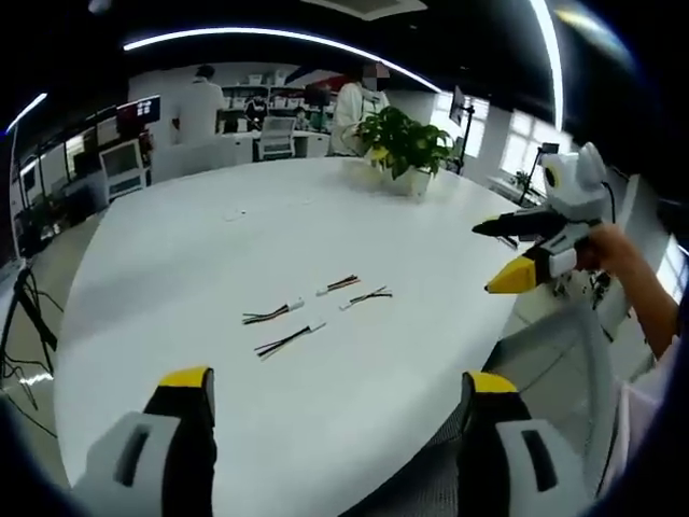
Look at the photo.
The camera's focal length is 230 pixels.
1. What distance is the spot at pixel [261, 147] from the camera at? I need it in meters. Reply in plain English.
The distance between the camera and the spot at pixel [261, 147] comes out to 2.64 m.
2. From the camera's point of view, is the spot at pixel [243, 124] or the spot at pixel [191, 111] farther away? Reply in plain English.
Depth comparison of the spot at pixel [191, 111] and the spot at pixel [243, 124]: the farther is the spot at pixel [243, 124].
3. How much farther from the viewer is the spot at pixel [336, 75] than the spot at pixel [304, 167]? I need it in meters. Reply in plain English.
The spot at pixel [336, 75] is farther from the camera than the spot at pixel [304, 167] by 3.87 m.
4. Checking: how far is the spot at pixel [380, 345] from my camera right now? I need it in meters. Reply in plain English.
The image puts the spot at pixel [380, 345] at a depth of 0.28 m.
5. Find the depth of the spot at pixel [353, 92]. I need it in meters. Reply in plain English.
The camera sees the spot at pixel [353, 92] at a depth of 1.33 m.
